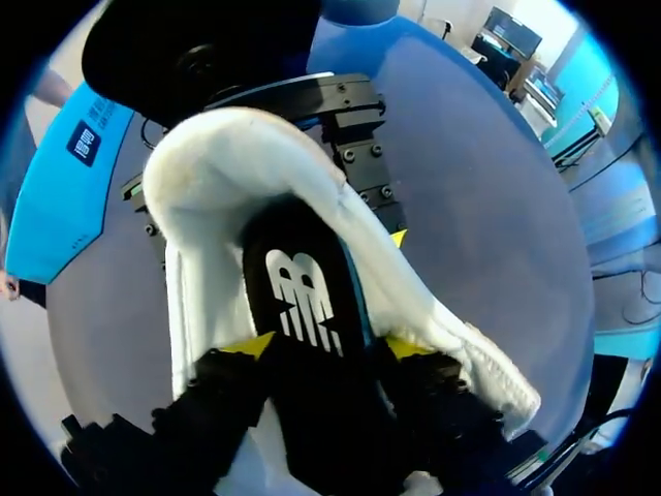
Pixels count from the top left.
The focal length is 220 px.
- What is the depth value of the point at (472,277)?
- 14.6 cm
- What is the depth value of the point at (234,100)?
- 6.6 cm
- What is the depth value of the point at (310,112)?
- 7.2 cm
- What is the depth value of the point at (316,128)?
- 17.4 cm
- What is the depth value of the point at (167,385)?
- 12.3 cm
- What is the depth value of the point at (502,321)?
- 13.7 cm
